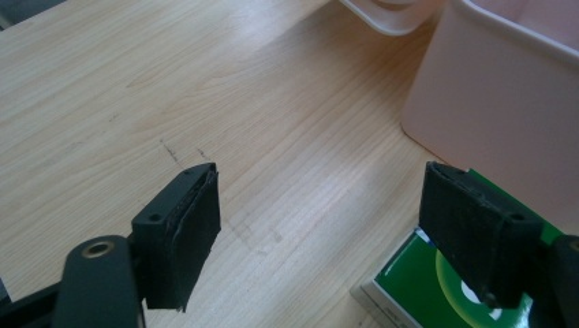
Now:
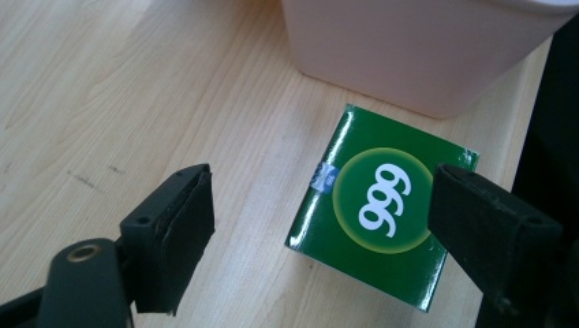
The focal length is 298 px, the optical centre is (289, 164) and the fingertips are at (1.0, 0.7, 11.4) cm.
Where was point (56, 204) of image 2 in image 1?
[139, 163]
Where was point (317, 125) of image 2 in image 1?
[405, 185]
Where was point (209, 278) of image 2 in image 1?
[250, 292]
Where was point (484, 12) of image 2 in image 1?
out of view
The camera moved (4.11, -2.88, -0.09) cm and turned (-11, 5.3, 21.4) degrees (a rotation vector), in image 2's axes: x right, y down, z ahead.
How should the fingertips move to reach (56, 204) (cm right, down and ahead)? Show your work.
Same point in image 1: (139, 163)
Lens distortion: small
Corrected for the turn = (139, 163) rotated by (11, -5.3, -21.4) degrees = (103, 169)
Parallax in x = 103 - 56 = 47 px
Pixels from centre = 103 - 289 = -186 px
Depth = (focal length * move right - pixels from centre * move ahead) / parallax = (298 * 4.11 - (-186) * (-0.09)) / 47 = (1224.78 - 16.74) / 47 = 1208.04 / 47 = 25.7 cm
Right of the camera: about -20.4 cm
Down from the camera: about 3.5 cm
From the fingertips = (right, down, depth) - fingertips = (-20.4, 3.5, 25.7) - (1.0, 0.7, 11.4) = (-21.4, 2.8, 14.3) cm
Is that point where the fingertips would close? no
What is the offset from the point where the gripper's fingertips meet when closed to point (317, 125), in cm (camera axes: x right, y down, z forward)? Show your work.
Same point in image 1: (405, 185)
Lens distortion: small
Corrected for the turn = (405, 185) rotated by (11, -5.3, -21.4) degrees = (366, 91)
Parallax in x = 366 - 317 = 49 px
Pixels from centre = 366 - 289 = 77 px
Depth = (focal length * move right - pixels from centre * move ahead) / parallax = (298 * 4.11 - 77 * (-0.09)) / 49 = (1224.78 - (-6.93)) / 49 = 1231.71 / 49 = 25.1 cm
Right of the camera = (x - centre x) * depth / focal length = (317 - 289) * 25.1 / 298 = 2.4 cm
Down from the camera = (y - centre y) * depth / focal length = (125 - 164) * 25.1 / 298 = -3.3 cm
From the fingertips = (right, down, depth) - fingertips = (2.4, -3.3, 25.1) - (1.0, 0.7, 11.4) = (1.4, -4.0, 13.7) cm
Is that point where the fingertips would close? no
